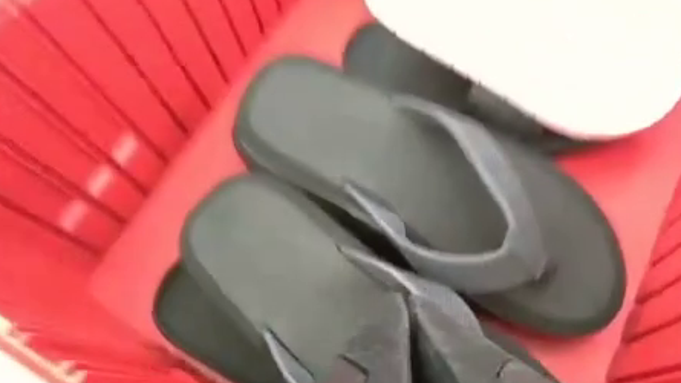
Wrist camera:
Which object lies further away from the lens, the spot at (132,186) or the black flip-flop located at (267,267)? Depth comparison of the spot at (132,186) and the black flip-flop located at (267,267): the farther is the spot at (132,186).
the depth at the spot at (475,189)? Looking through the camera, the spot at (475,189) is about 0.305 meters away.
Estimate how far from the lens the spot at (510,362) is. Measured from the camera, the spot at (510,362) is 0.071 meters away.
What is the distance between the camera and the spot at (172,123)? The spot at (172,123) appears at a camera distance of 0.386 meters.
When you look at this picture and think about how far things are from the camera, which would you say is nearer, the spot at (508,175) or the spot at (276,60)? The nearer to the camera, of the spot at (508,175) and the spot at (276,60), is the spot at (508,175).
